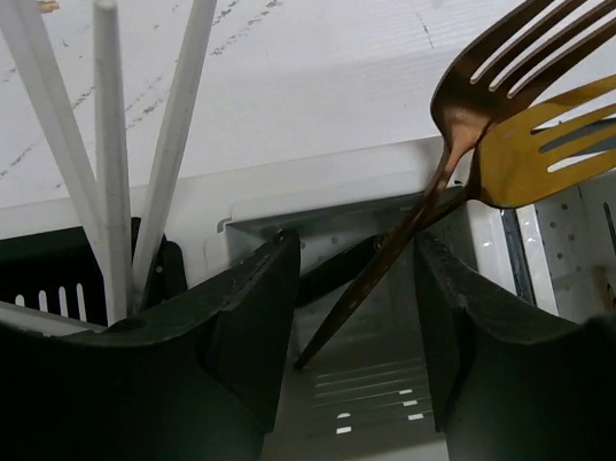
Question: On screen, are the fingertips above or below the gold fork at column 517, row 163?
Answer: below

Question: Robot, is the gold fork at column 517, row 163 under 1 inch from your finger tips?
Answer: nope

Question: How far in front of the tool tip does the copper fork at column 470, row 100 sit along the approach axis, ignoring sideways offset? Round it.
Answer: 2 centimetres

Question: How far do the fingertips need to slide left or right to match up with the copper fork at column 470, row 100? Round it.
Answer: right 3 centimetres

